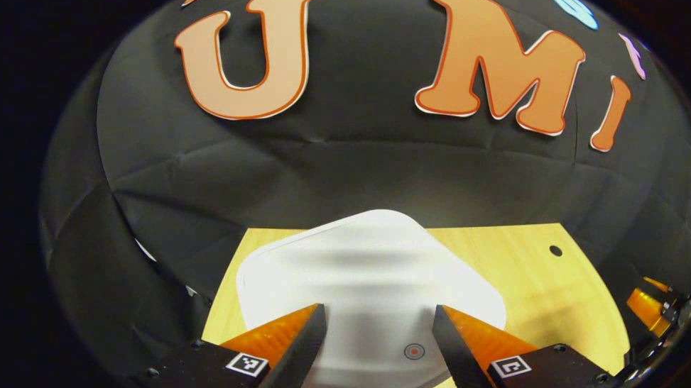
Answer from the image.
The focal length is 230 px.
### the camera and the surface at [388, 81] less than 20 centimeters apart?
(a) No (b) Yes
a

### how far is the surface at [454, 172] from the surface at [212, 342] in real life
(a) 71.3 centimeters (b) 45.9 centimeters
a

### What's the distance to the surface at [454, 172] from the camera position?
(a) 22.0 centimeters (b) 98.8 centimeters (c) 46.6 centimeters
c

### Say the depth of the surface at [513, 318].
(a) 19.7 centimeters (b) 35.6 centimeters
b

